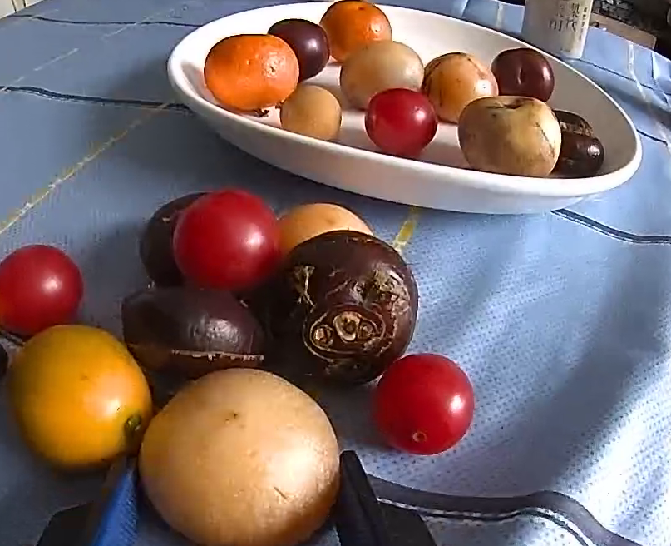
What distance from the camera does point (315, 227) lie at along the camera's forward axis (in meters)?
0.154

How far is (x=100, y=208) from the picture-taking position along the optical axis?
0.659ft

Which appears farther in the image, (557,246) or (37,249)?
(557,246)

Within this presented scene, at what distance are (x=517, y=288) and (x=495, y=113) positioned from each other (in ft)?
0.240

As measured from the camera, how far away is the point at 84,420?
10.0 centimetres

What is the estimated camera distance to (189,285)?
5.39 inches

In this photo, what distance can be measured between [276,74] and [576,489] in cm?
20.6

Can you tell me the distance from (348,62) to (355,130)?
0.129 feet

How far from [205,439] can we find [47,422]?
0.037 meters

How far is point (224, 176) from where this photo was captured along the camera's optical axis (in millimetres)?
221

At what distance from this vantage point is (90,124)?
0.260 meters

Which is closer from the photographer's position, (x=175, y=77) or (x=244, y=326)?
(x=244, y=326)

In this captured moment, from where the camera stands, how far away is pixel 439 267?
0.622ft

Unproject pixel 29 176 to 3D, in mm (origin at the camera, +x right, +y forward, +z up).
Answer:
(-149, 220, 53)

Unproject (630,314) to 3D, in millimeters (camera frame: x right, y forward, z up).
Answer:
(120, 181, -12)

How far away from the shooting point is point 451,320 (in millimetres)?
170

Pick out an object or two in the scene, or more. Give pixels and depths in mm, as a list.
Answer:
- tan round fruit [240,459]: 98 mm
- yellow-orange fruit [78,395]: 101 mm

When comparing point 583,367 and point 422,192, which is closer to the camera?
point 583,367
